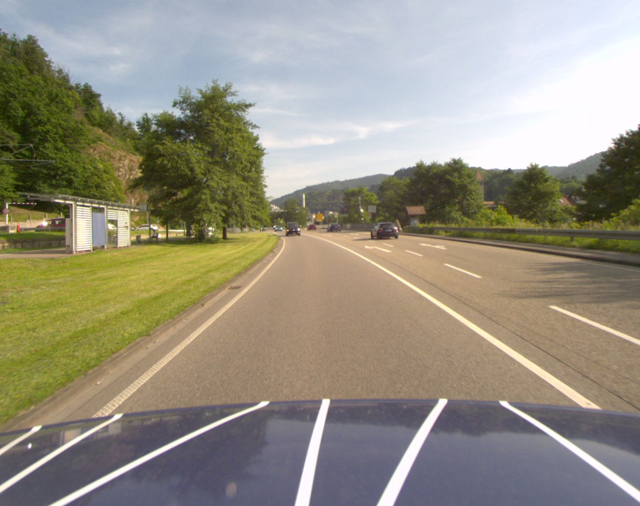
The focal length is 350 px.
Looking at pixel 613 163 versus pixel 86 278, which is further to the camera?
pixel 613 163

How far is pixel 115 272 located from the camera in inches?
546

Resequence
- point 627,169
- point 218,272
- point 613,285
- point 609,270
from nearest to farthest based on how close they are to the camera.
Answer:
point 613,285 < point 609,270 < point 218,272 < point 627,169

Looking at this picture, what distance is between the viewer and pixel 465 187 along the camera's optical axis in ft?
160

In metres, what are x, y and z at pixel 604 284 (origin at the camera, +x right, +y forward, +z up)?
(6.42, 7.77, -0.70)

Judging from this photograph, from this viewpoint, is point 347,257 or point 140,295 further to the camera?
point 347,257

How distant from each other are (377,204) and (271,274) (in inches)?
2331

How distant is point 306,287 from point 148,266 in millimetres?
9612

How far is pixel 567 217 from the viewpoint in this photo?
1429 inches

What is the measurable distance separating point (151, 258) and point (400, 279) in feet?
48.3

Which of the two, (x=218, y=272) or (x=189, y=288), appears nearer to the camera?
(x=189, y=288)

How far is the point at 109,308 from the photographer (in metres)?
7.50

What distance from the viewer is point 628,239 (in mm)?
11285

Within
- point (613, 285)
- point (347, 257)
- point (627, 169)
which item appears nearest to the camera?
point (613, 285)

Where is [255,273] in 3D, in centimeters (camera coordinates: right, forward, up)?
(-227, 1233, -68)

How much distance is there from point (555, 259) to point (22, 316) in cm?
1527

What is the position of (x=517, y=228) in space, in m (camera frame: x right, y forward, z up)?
(12.11, 20.92, 1.56)

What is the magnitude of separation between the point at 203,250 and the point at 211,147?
909 cm

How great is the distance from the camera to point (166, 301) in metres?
7.81

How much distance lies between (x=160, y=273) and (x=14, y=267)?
623 centimetres

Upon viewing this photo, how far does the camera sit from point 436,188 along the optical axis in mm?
50331

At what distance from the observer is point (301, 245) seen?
25602mm

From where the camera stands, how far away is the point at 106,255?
18371 millimetres
